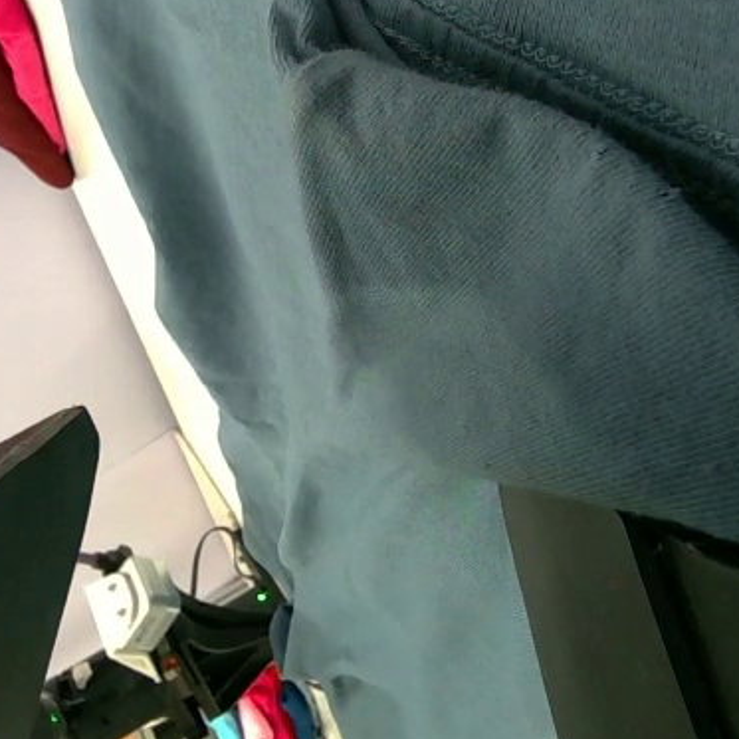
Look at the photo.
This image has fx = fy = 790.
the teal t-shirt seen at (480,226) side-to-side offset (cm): 2.6 to the right
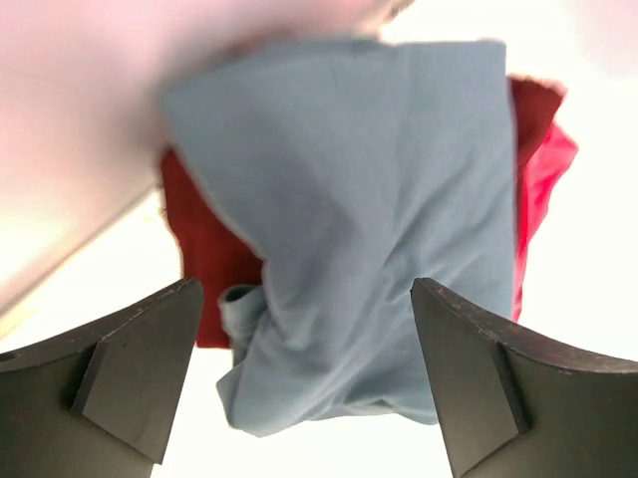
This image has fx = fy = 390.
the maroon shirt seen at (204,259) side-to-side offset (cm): 6.8 to the left
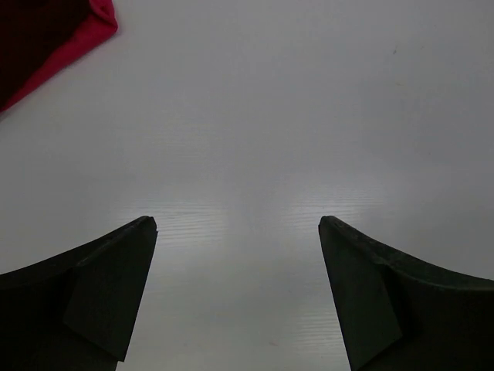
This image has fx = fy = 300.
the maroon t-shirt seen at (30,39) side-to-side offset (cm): 24.6 to the left
